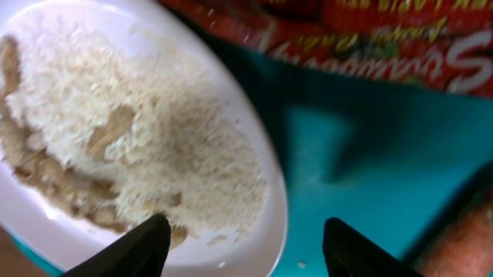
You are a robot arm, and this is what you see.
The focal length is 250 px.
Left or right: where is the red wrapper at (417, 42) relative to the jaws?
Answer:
right
